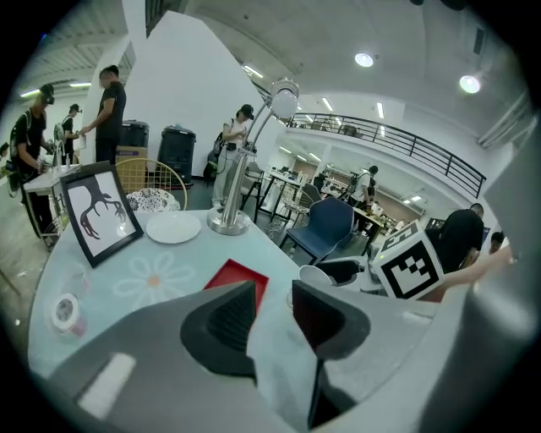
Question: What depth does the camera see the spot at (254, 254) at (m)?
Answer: 0.34 meters.

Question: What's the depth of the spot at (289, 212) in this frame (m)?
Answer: 2.31 meters.

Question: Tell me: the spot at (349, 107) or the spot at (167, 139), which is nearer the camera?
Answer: The spot at (167, 139).

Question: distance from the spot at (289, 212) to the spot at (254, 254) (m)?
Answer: 2.01 meters.

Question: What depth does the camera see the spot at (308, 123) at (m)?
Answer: 4.21 meters.

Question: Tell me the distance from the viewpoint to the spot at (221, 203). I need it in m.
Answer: 1.95 meters.

